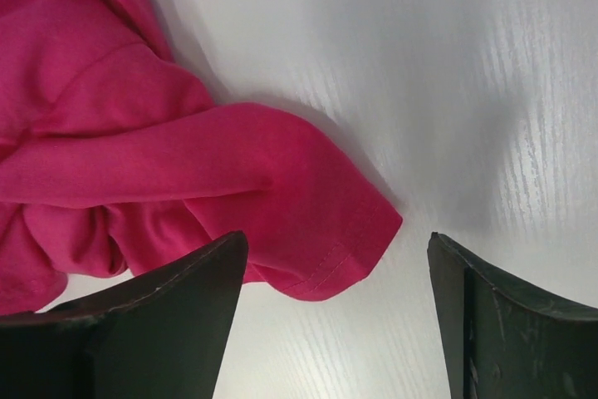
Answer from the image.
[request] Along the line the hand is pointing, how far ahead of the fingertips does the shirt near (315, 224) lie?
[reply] About 0.008 m, forward only.
